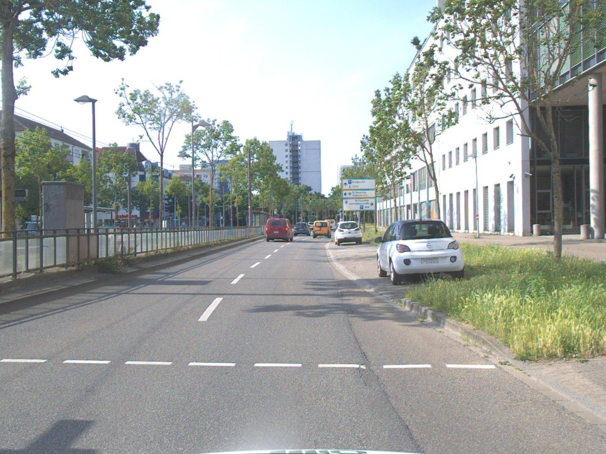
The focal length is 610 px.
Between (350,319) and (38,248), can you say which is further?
(38,248)

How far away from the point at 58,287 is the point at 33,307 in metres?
1.76

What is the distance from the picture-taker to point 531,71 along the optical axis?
1296cm

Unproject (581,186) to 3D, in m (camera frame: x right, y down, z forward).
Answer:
(16.07, -2.22, 35.69)

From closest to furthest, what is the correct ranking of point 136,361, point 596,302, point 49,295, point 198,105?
point 136,361
point 596,302
point 49,295
point 198,105

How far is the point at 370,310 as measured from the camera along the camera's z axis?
411 inches

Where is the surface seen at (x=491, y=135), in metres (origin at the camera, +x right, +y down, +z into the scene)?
(12.32, -5.71, 40.24)

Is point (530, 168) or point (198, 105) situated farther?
point (530, 168)

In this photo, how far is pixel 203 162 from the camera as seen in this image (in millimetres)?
37520

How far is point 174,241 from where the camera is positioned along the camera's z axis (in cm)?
2602

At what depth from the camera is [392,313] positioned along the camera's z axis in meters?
10.00

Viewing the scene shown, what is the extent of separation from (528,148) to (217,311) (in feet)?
93.6

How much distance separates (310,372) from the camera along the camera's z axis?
257 inches

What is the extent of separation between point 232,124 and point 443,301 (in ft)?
100

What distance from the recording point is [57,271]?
14.0 metres

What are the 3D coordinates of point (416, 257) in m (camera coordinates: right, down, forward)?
(2.64, 0.68, 14.31)

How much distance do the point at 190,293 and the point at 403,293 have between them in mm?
4567

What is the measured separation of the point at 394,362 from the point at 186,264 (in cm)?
1581

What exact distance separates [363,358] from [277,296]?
19.1 feet

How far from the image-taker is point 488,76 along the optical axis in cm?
1346

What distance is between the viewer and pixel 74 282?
45.5 ft

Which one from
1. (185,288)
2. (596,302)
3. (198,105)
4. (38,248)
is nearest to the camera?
(596,302)

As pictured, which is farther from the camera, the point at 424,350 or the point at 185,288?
the point at 185,288
